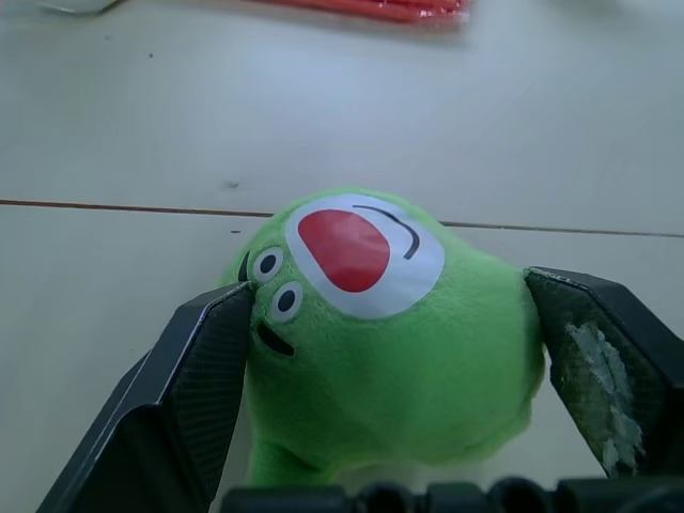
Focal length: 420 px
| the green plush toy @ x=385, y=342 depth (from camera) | 8.4 centimeters |
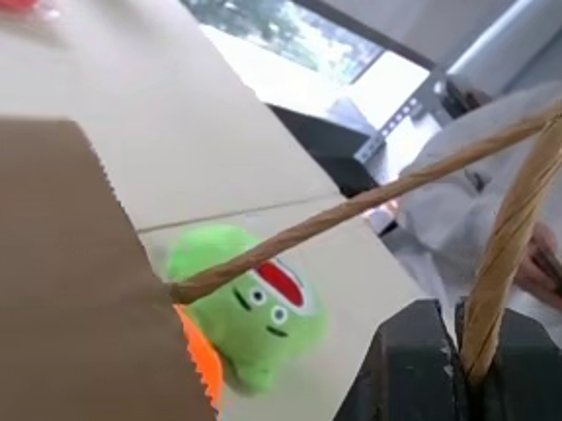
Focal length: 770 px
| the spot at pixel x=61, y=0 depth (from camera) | 58.0 centimeters |
